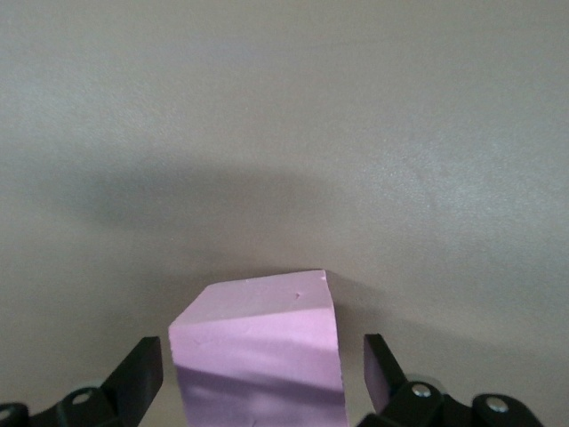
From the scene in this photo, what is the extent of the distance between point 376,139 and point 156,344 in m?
0.139

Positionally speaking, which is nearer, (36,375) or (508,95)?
(508,95)

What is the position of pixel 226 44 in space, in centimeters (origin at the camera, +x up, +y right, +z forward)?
(8.7, -3.1, 17.4)

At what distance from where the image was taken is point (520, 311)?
0.175 m

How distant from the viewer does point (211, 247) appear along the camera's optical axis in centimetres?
18.4

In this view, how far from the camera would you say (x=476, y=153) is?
6.70 inches

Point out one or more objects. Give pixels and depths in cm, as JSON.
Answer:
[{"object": "pink block", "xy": [258, 352], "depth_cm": 12.5}]

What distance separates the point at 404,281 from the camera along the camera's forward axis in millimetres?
178

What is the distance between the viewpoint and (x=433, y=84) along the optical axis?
16.9cm

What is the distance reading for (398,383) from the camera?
0.371ft

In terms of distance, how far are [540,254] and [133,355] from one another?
7.63 inches

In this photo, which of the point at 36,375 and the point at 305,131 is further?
the point at 36,375

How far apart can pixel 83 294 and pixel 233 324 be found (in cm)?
11.5

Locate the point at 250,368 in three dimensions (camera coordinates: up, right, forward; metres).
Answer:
(-0.056, -0.013, 0.126)

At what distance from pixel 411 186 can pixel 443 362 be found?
95mm

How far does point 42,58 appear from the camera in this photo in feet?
0.595

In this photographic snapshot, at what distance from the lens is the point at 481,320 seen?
177 millimetres
